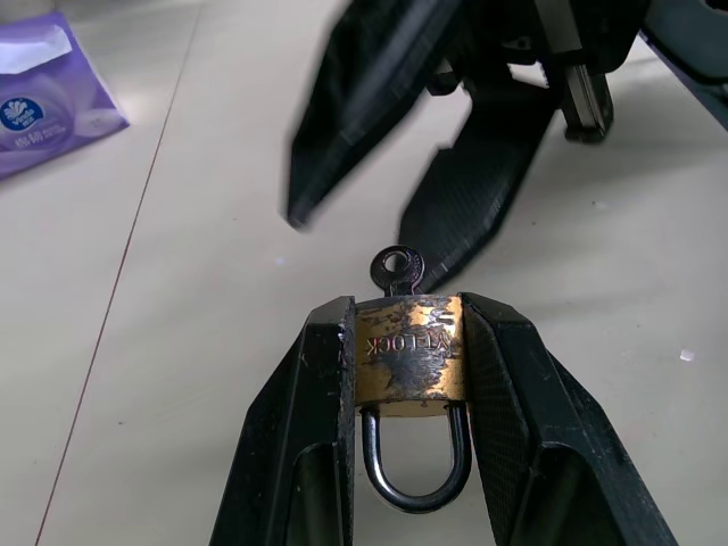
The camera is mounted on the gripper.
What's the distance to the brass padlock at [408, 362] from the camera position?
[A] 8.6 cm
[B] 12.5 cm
A
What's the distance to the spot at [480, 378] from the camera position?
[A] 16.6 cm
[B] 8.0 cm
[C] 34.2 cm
B
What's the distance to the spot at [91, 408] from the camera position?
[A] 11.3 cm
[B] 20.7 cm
B
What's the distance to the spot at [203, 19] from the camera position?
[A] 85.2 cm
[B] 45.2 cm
B
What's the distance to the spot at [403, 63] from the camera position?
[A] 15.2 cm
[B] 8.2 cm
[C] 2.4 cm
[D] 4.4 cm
B
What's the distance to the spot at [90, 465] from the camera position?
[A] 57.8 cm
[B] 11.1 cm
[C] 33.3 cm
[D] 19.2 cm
D
